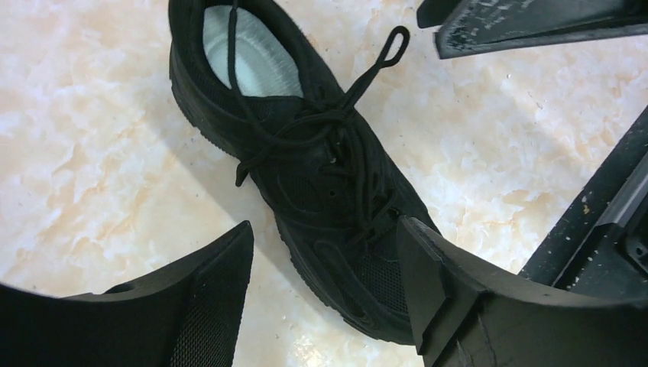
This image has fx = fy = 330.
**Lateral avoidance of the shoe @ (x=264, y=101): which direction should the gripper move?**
right

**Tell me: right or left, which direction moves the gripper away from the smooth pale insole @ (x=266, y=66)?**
right

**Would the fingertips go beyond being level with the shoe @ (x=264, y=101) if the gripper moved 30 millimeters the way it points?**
no

